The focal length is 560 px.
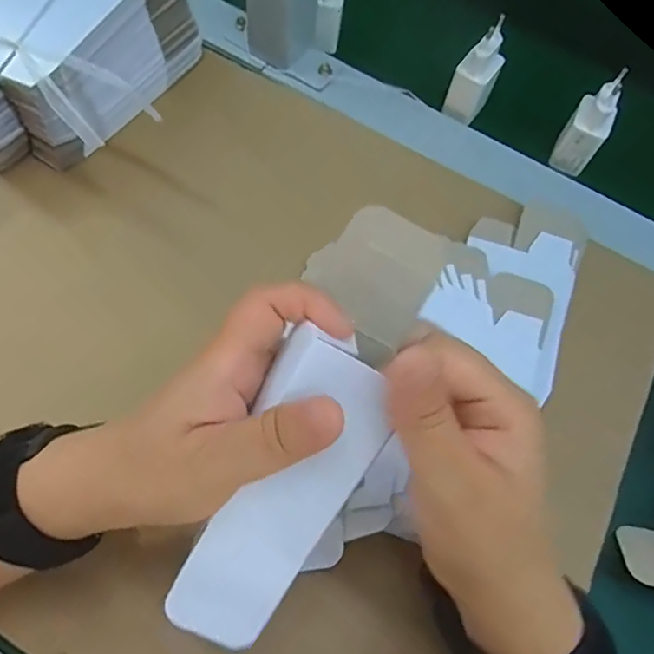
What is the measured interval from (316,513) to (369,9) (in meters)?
0.72

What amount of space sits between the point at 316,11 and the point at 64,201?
0.24m

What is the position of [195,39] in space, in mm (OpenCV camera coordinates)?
(-102, -223, 431)

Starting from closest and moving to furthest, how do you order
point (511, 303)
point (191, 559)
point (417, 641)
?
point (191, 559) → point (417, 641) → point (511, 303)

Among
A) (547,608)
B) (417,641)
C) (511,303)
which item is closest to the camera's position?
(547,608)

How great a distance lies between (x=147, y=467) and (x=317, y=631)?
0.16 metres

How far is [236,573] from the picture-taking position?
0.22 m

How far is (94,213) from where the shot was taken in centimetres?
39.7

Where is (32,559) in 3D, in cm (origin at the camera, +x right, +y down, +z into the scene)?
(-12.0, 9.5, 22.7)

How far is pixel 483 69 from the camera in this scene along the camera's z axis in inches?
16.73

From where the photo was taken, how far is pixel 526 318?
0.35 meters

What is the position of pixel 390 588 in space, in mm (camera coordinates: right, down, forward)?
(34, 141, 301)

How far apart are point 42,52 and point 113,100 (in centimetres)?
5.9

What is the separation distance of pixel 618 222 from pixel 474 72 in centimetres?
15.7

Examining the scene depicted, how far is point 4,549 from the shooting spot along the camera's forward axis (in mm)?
218

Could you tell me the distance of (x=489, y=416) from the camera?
194 mm

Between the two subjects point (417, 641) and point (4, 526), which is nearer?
point (4, 526)

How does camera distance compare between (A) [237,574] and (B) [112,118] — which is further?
(B) [112,118]

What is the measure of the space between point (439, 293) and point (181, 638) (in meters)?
0.25

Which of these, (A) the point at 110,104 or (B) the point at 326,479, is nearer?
(B) the point at 326,479

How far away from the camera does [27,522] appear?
21.6cm

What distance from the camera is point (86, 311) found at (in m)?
0.40

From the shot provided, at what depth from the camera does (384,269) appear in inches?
8.68
